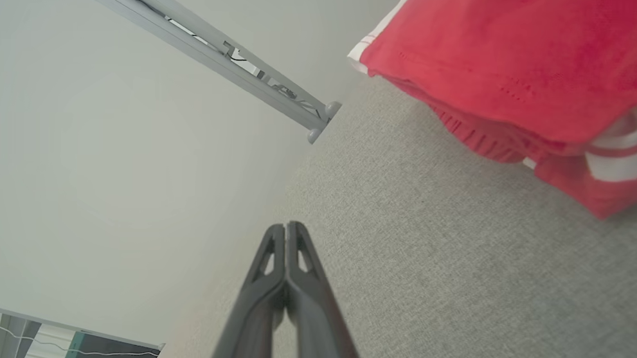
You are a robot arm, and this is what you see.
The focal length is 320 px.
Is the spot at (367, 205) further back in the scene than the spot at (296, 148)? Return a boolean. False
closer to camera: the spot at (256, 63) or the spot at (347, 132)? The spot at (347, 132)
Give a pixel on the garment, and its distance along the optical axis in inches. (539, 51), 5.2 inches
